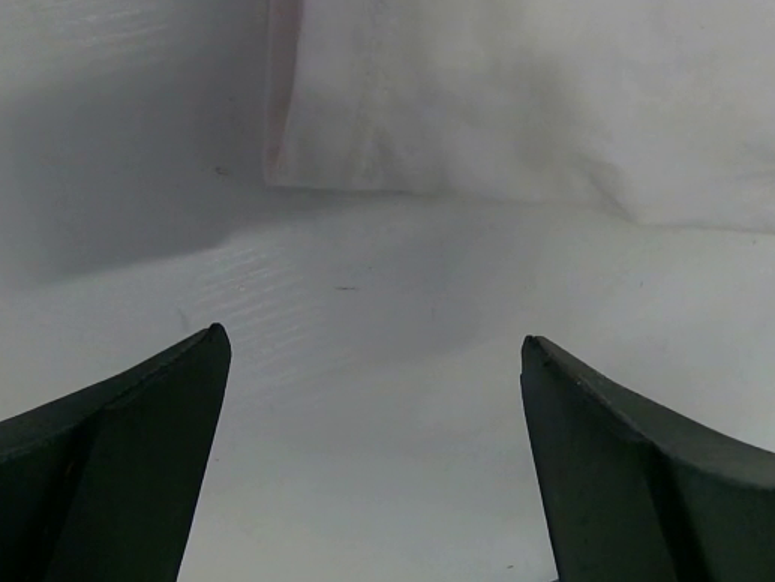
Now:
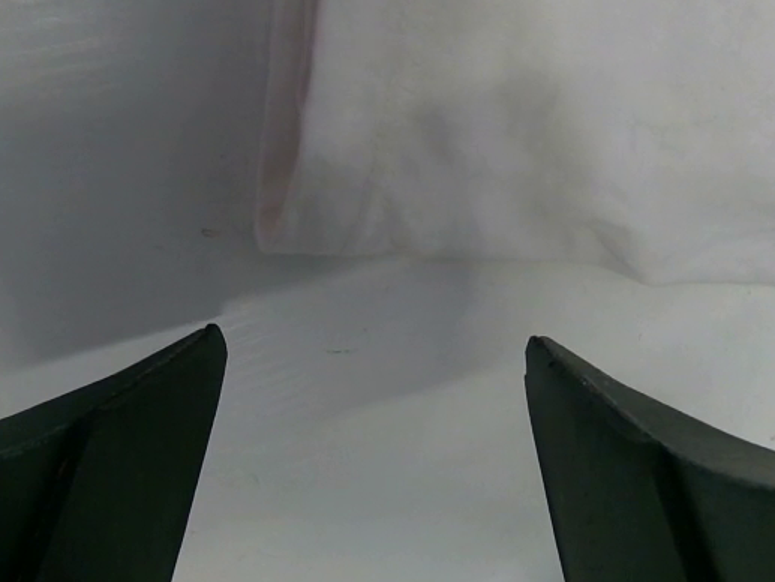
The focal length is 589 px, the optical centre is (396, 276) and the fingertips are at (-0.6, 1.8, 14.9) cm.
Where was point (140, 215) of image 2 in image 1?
[159, 154]
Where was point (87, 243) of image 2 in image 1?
[112, 180]
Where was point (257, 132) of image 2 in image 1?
[258, 77]
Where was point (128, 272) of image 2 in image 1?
[149, 204]
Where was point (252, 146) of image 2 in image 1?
[255, 90]
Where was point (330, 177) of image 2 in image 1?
[322, 118]
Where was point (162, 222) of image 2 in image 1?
[179, 160]
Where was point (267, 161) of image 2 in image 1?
[268, 103]
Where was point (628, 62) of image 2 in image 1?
[607, 2]
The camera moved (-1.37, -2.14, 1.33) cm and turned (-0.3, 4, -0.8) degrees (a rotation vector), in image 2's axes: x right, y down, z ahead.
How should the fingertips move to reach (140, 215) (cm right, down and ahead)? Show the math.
In image 1: (159, 154)
Lens distortion: small
Without the rotation = (159, 154) rotated by (0.3, -4, 0.8) degrees = (111, 143)
Shift in y = 143 - 215 = -72 px
Pixels from centre = 143 - 276 = -133 px
Depth = (focal length · move down - pixels from centre · move ahead) / shift = (589 · (-2.14) - (-133) · 1.33) / (-72) = (-1260.46 - (-176.89)) / (-72) = -1083.57 / (-72) = 15.0 cm
Right of the camera = (x - centre x) · depth / focal length = (140 - 396) · 15.0 / 589 = -6.5 cm
Down from the camera = (y - centre y) · depth / focal length = (215 - 276) · 15.0 / 589 = -1.6 cm
Offset = (right, down, depth) - fingertips = (-6.5, -1.6, 15.0) - (-0.6, 1.8, 14.9) = (-5.9, -3.4, 0.1) cm
Between the fingers? no
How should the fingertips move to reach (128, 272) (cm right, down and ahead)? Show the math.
In image 1: (149, 204)
Lens distortion: small
Without the rotation = (149, 204) rotated by (0.3, -4, 0.8) degrees = (100, 195)
Shift in y = 195 - 272 = -77 px
Pixels from centre = 195 - 276 = -81 px
Depth = (focal length · move down - pixels from centre · move ahead) / shift = (589 · (-2.14) - (-81) · 1.33) / (-77) = (-1260.46 - (-107.73)) / (-77) = -1152.73 / (-77) = 15.0 cm
Right of the camera = (x - centre x) · depth / focal length = (128 - 396) · 15.0 / 589 = -6.8 cm
Down from the camera = (y - centre y) · depth / focal length = (272 - 276) · 15.0 / 589 = -0.1 cm
Offset = (right, down, depth) - fingertips = (-6.8, -0.1, 15.0) - (-0.6, 1.8, 14.9) = (-6.2, -1.9, 0.1) cm
Between the fingers? no
